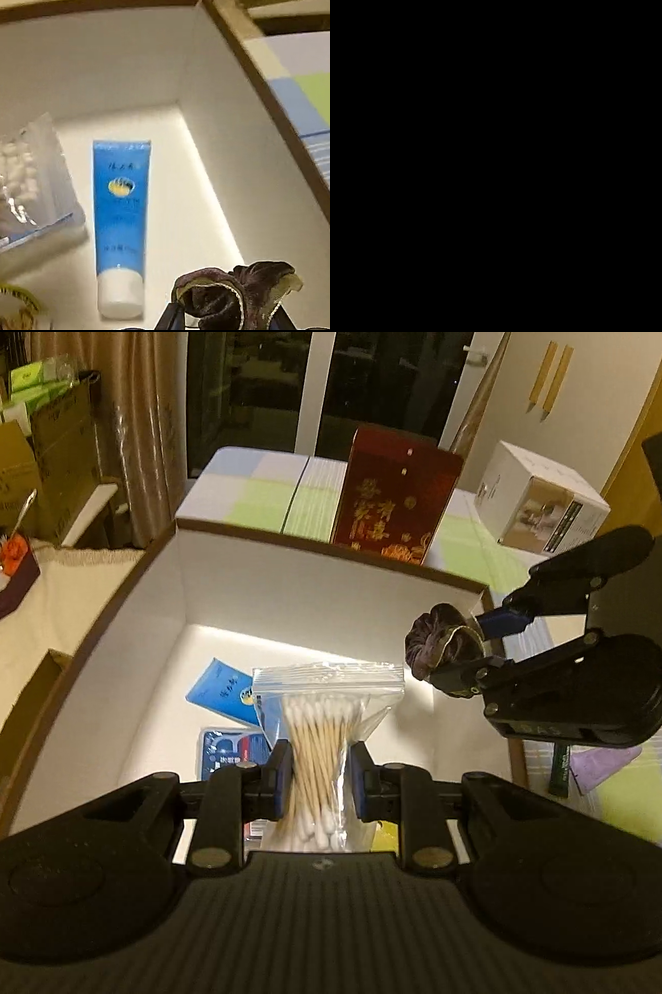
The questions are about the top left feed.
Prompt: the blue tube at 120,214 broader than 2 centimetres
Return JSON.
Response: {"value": true}

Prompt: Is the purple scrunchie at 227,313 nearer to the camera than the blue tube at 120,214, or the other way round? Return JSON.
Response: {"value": "purple scrunchie"}

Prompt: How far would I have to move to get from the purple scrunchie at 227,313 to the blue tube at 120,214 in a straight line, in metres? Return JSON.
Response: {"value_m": 0.146}

